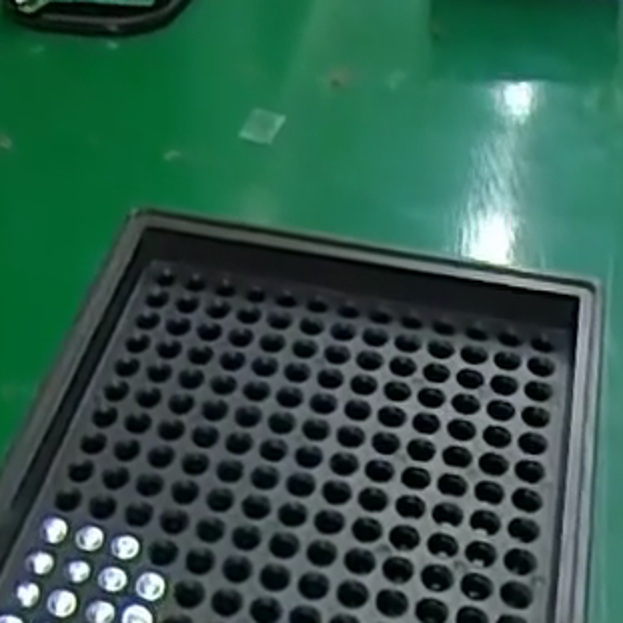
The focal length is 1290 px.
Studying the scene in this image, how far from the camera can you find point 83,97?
31.4cm

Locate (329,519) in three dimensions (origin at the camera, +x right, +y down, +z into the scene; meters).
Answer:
(0.003, 0.033, 0.209)

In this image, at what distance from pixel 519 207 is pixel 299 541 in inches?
4.44

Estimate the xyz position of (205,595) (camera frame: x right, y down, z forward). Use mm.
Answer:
(-16, 42, 198)

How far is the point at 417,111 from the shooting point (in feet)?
1.034

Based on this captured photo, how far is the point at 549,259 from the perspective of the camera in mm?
279

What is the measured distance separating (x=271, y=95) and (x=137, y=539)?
14.4 cm

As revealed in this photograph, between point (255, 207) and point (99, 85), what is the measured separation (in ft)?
0.206

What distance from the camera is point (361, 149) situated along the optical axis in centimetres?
30.3

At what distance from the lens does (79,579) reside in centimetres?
20.0

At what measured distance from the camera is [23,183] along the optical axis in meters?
0.291

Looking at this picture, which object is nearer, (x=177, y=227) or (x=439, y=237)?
(x=177, y=227)

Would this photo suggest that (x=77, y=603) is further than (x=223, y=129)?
No

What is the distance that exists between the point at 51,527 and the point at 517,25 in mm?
205

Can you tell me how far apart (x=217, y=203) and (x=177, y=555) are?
0.103m

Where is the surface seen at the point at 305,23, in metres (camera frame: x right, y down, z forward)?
(-0.002, -0.078, 0.343)

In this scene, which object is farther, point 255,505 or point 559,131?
point 559,131

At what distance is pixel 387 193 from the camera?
29.0 cm

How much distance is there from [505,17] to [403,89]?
4.8cm

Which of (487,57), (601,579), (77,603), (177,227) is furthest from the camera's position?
(487,57)

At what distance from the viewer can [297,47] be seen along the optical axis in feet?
1.098

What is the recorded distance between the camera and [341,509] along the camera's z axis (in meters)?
0.210

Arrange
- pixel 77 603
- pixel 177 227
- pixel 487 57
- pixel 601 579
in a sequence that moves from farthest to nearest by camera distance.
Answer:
1. pixel 487 57
2. pixel 177 227
3. pixel 601 579
4. pixel 77 603
